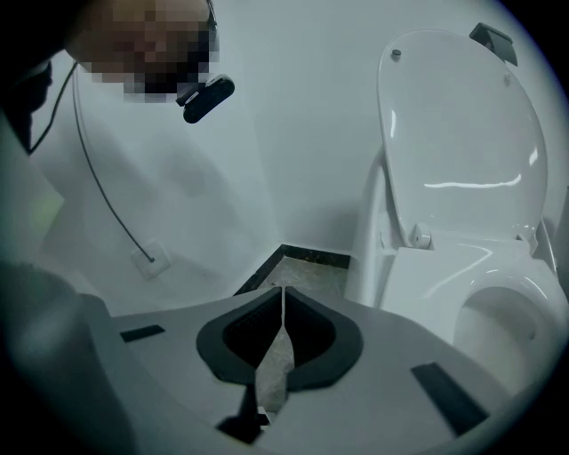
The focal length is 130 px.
Between point (222, 295) and point (204, 276), the one that comes first in depth is point (204, 276).
Depth-wise, of point (244, 107) and point (198, 324), the nearer is point (198, 324).
Point (291, 219) lies at roughly 733 mm from the camera.
From point (291, 219) to point (244, 107) it is 621 mm.
The distance from the camera to point (289, 171) is 609 mm.
Going straight from point (399, 282) to point (204, 276) covers 571 mm.
